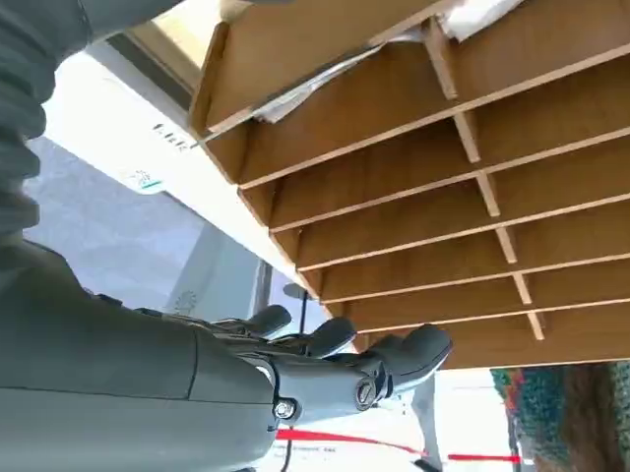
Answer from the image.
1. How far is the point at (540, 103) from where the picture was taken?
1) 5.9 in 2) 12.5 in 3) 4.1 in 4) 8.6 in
1) 5.9 in
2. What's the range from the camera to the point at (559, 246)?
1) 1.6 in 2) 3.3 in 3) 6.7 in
3) 6.7 in
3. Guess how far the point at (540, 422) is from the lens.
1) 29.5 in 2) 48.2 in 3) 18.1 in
1) 29.5 in
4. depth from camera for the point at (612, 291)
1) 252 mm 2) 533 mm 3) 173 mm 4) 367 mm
3) 173 mm
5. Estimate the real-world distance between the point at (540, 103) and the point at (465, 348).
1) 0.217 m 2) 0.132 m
2) 0.132 m
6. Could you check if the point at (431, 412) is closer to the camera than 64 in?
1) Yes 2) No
2) No
